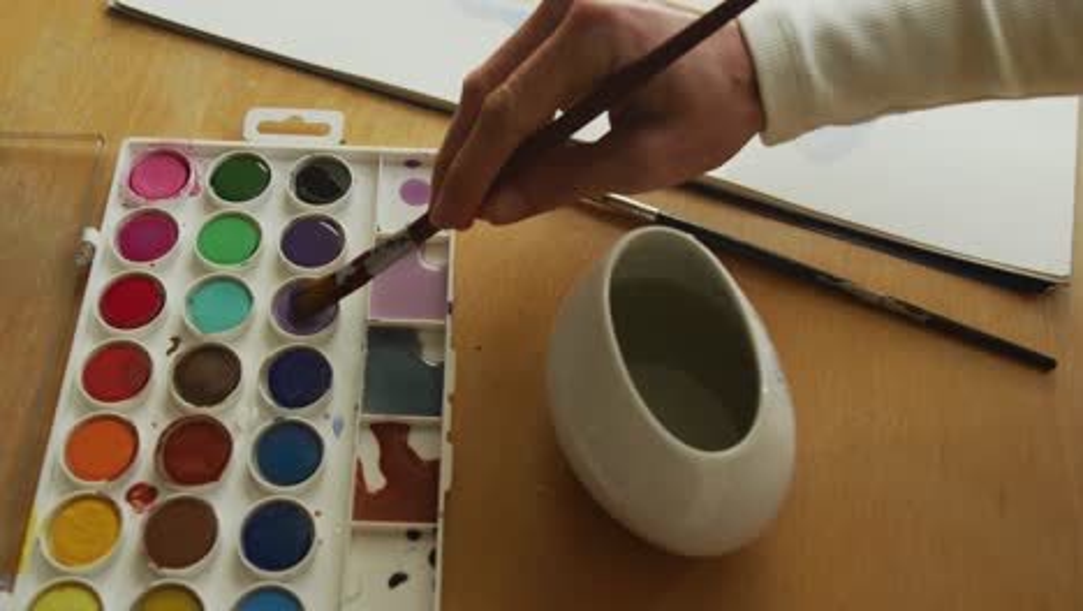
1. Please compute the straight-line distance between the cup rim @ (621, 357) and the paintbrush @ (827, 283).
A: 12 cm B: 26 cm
A
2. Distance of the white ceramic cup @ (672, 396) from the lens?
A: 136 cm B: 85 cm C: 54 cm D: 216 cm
C
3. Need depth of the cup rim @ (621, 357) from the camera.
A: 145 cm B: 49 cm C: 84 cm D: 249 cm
B
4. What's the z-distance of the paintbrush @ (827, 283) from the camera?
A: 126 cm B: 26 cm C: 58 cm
C
